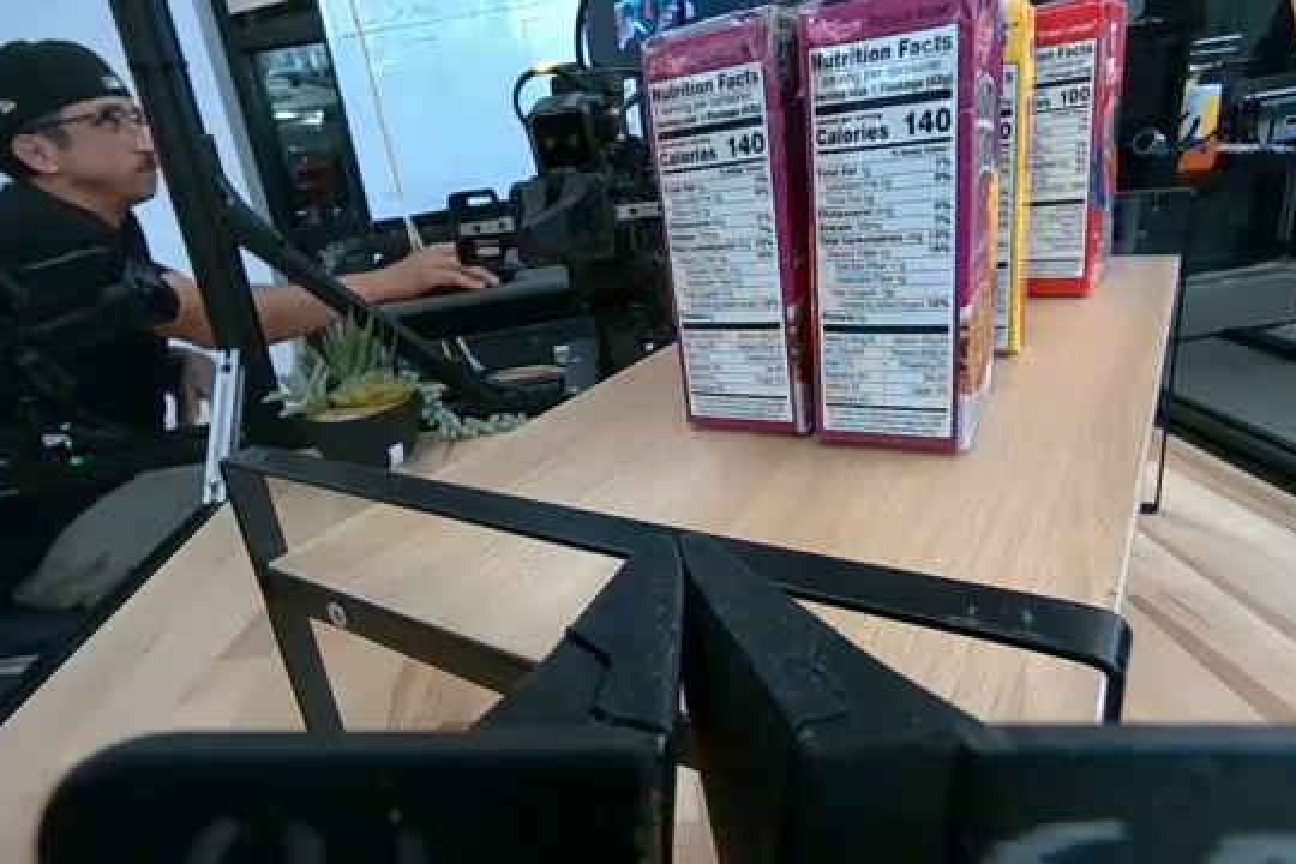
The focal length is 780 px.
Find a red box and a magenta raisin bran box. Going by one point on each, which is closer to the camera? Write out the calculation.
Red box: pixel (1088, 159), depth ≈ 32.8 cm
Magenta raisin bran box: pixel (721, 63), depth ≈ 21.3 cm
Comparison: 21.3 < 32.8
Answer: magenta raisin bran box
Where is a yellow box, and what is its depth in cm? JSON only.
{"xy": [1018, 265], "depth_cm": 27.6}
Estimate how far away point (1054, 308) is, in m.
0.339
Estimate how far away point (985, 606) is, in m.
0.110
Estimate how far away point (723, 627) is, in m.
0.077
